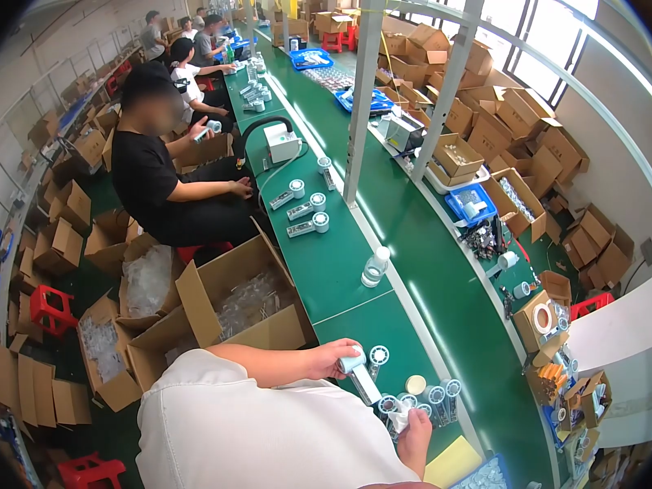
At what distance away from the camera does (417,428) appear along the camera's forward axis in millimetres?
429

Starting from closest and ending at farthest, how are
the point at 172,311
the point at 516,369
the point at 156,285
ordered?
the point at 516,369, the point at 172,311, the point at 156,285

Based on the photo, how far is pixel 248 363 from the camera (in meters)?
0.424

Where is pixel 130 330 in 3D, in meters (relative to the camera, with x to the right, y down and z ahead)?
(-1.117, 0.484, 1.039)

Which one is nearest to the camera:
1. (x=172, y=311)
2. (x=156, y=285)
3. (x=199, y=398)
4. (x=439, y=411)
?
(x=199, y=398)

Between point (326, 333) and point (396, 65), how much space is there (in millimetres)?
4191

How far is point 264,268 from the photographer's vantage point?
1425 mm

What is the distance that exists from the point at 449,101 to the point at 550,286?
174.6 centimetres

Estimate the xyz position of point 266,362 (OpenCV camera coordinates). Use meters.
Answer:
(-0.117, 0.234, 0.447)

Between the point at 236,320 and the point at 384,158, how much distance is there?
1.188 meters

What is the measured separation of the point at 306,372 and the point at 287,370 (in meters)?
0.052

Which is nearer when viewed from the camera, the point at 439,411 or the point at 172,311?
the point at 439,411

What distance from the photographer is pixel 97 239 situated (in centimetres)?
130.9

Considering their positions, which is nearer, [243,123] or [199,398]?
[199,398]

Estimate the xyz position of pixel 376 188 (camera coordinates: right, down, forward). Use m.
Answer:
(0.331, -0.368, 1.588)

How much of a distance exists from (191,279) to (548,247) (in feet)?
10.335

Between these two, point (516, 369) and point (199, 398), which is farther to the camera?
point (516, 369)

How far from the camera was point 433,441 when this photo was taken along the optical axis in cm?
58.1

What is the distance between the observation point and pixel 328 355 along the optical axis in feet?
1.662

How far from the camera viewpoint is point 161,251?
1415mm

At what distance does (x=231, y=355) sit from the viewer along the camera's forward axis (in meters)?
0.414

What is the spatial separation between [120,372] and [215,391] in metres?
1.421

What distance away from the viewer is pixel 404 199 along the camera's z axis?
1.273 metres
